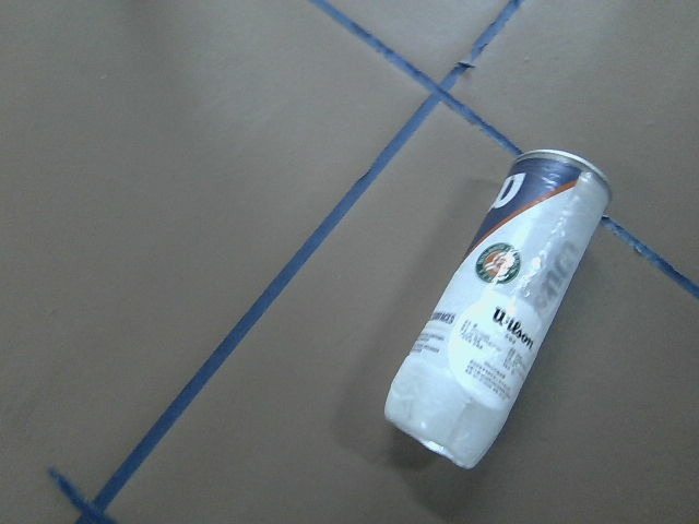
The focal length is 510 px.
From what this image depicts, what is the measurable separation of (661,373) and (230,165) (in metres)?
0.376

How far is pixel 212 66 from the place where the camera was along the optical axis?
0.415 meters

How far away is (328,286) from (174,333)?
11.6 centimetres

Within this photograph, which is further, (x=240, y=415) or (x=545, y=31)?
(x=545, y=31)

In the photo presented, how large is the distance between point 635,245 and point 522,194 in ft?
0.464

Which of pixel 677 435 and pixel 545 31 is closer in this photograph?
pixel 677 435

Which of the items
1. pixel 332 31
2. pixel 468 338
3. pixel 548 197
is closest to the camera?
pixel 468 338

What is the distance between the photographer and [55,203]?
375mm

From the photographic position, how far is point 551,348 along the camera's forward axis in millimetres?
393

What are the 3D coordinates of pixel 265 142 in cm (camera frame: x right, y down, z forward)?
(-6.7, -9.8, 40.5)

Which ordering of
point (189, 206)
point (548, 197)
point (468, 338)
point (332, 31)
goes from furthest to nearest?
1. point (332, 31)
2. point (189, 206)
3. point (548, 197)
4. point (468, 338)

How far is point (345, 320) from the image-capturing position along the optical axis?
38.1 cm

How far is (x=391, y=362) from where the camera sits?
377 millimetres

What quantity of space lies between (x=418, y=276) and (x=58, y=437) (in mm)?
277

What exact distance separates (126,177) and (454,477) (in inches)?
12.96

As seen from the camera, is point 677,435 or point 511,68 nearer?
point 677,435

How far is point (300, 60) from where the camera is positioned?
42.6 centimetres

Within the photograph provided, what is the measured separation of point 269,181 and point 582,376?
28.6cm

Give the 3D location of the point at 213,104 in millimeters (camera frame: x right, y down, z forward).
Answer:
(-109, -129, 407)

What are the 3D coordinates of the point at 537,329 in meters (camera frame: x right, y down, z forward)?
(0.120, 0.041, 0.326)

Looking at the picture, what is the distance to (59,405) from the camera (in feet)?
1.131

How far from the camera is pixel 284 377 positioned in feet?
1.202

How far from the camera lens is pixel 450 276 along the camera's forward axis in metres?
0.398
